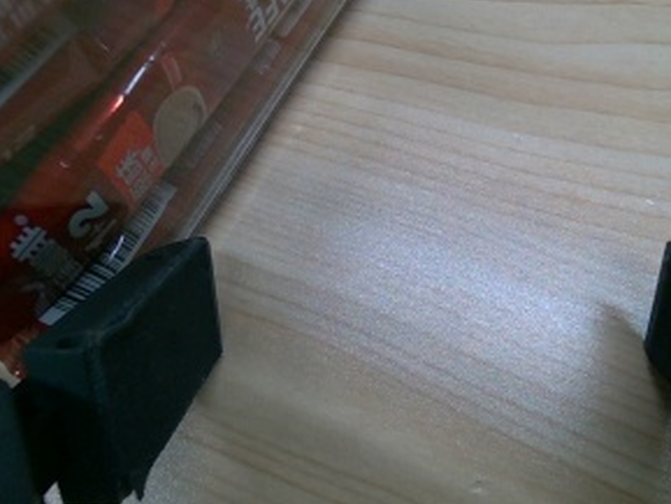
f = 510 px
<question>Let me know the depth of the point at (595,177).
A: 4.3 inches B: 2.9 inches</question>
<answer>A</answer>
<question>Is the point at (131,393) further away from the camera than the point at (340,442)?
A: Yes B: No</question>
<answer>B</answer>
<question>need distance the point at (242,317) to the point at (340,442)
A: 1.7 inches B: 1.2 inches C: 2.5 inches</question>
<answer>B</answer>
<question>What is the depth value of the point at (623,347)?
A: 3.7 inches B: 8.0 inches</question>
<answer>A</answer>
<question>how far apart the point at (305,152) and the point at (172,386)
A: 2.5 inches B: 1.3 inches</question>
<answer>A</answer>
